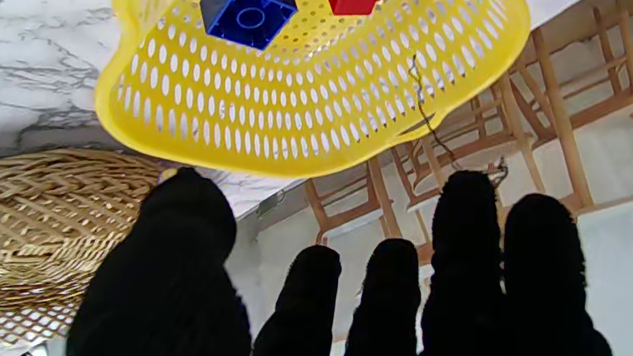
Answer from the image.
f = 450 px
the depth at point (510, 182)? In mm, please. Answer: 626
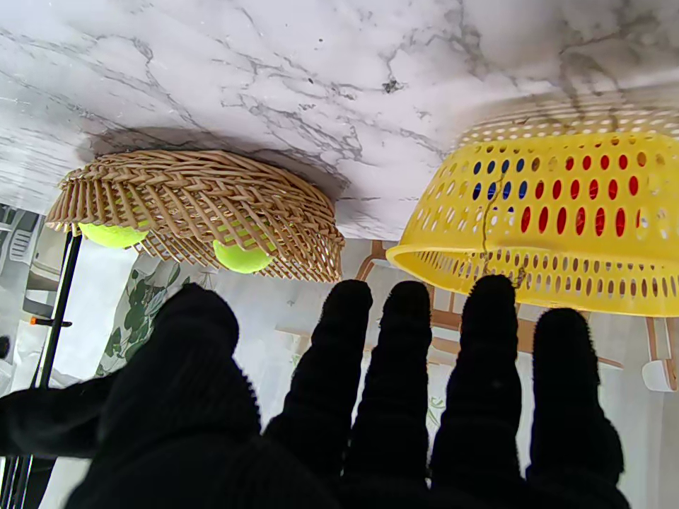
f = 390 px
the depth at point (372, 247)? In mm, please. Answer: 807
